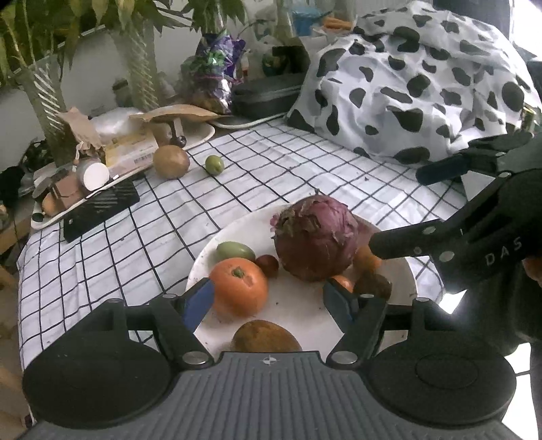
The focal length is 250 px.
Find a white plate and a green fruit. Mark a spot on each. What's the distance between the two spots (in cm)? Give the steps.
White plate: at (294, 306), depth ≈ 21.8 cm
Green fruit: at (228, 249), depth ≈ 23.1 cm
Difference across the image ≈ 7.8 cm
Depth difference = 23.1 − 21.8 = 1.3 cm
Straight-line distance = √(difference across the image² + depth difference²) = √(7.8² + 1.3²) = 7.9 cm
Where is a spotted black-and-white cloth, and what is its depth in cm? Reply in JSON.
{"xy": [418, 81], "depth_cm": 43.4}
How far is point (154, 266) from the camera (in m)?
0.265
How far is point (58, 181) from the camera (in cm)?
31.3
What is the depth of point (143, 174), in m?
0.410
